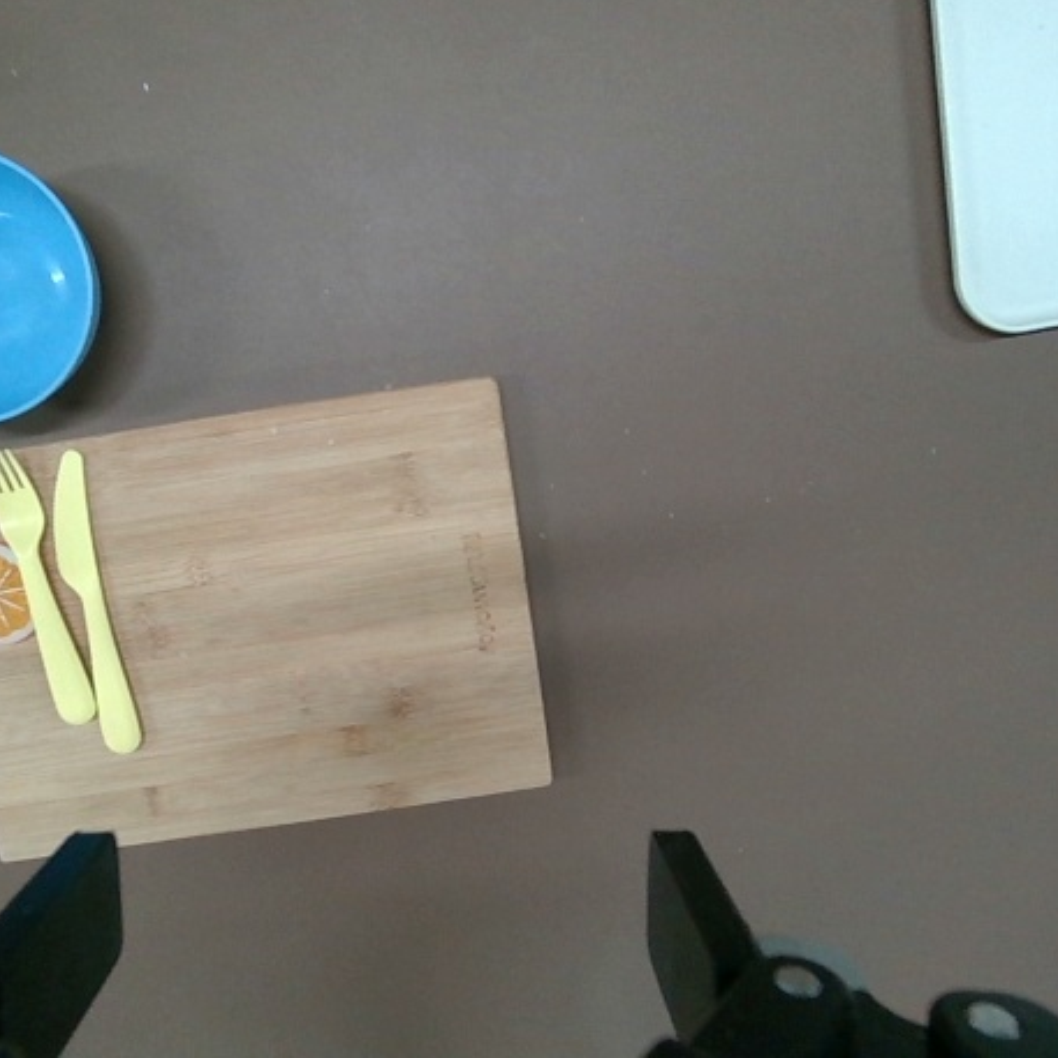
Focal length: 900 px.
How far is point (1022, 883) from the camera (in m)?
0.546
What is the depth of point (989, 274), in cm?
48.9
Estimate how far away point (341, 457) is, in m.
0.488
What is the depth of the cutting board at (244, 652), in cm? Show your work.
True span ≈ 23.5 cm
Endpoints: (211, 421), (269, 824)
Span in pixels = √((269 − 211)² + (824 − 421)²) = 407 px
Distance from the camera = focal length × true span ÷ span in pixels = 900 × 23.5 ÷ 407 = 52.0 cm
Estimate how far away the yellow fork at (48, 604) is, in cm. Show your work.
True span ≈ 15.7 cm
Endpoints: (0, 452), (85, 721)
Span in pixels = √((85 − 0)² + (721 − 452)²) = 282 px
Distance from the camera = focal length × true span ÷ span in pixels = 900 × 15.7 ÷ 282 = 50.1 cm
